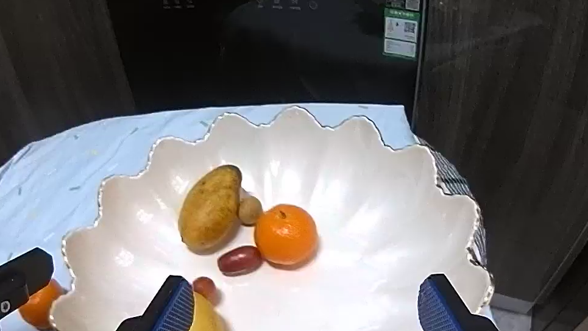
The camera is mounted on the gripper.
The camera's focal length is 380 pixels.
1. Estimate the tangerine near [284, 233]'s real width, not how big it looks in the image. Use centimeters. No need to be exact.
5 centimeters
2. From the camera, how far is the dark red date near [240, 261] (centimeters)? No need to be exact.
27 centimeters
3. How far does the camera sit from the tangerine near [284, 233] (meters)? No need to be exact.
0.26 meters
